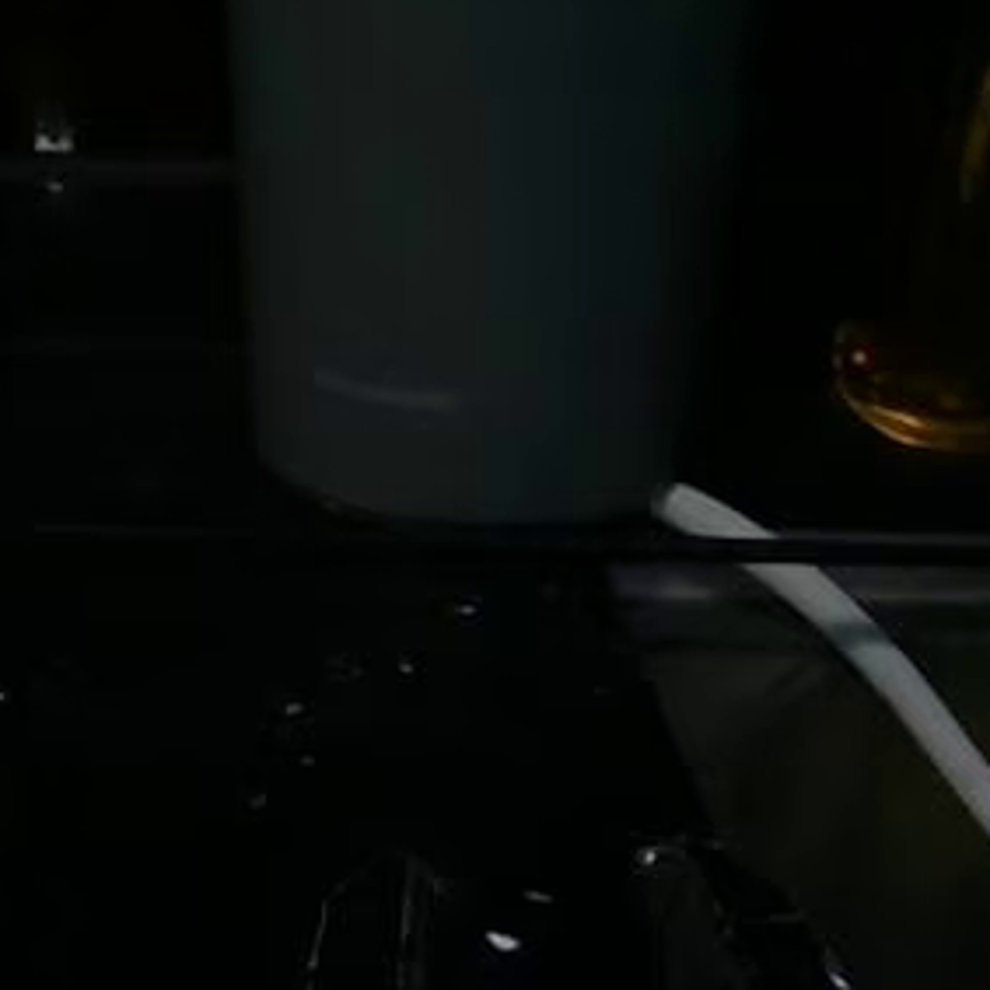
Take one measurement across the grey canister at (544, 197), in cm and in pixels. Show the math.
Real span: about 10.4 cm
Endpoints: (246, 197), (722, 197)
Apparent span = 722 - 246 = 476 px
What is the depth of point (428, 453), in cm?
31.9
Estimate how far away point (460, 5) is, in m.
0.27
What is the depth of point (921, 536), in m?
0.36
